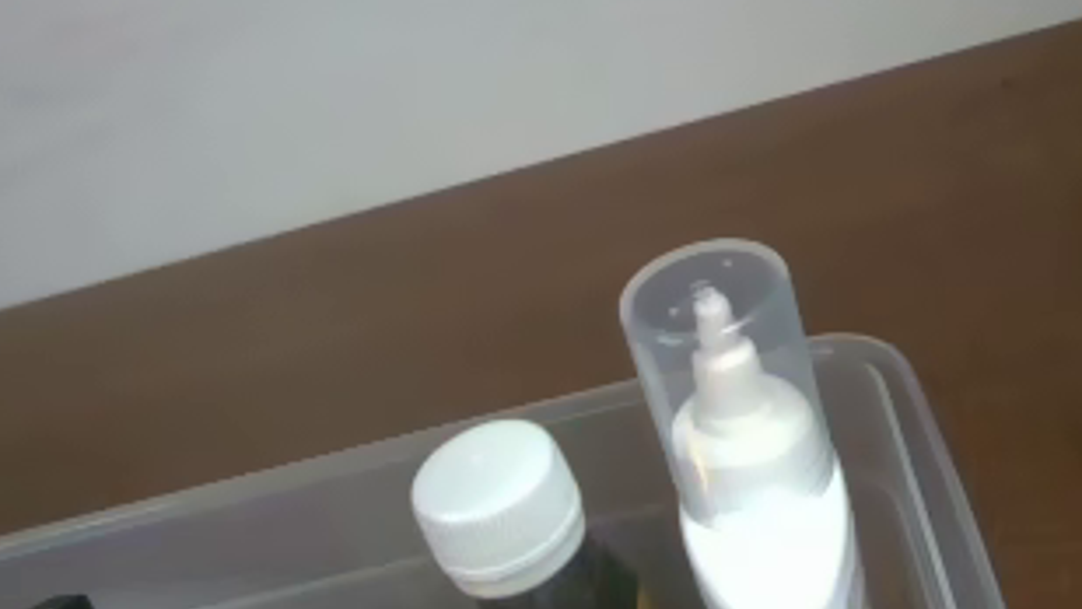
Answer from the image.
Planning a pinch grasp on the white ribbed cap at pixel (498, 491): how wide is it?

approximately 29 mm

Which one is closer to the lens, the container at pixel (264, 572) or the white bottle, in this image?

the white bottle

